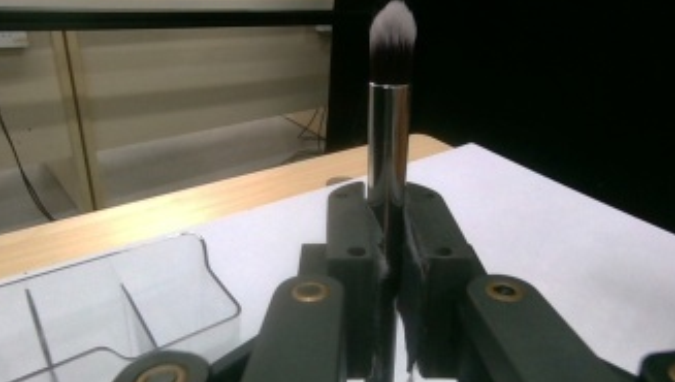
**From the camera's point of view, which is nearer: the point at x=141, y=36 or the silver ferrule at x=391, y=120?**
The silver ferrule at x=391, y=120.

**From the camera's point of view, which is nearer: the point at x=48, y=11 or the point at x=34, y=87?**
The point at x=48, y=11.

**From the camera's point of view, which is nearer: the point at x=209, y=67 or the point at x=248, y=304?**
The point at x=248, y=304.

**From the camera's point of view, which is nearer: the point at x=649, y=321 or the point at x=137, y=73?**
The point at x=649, y=321.

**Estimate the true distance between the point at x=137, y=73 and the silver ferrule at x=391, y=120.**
152.7 cm.

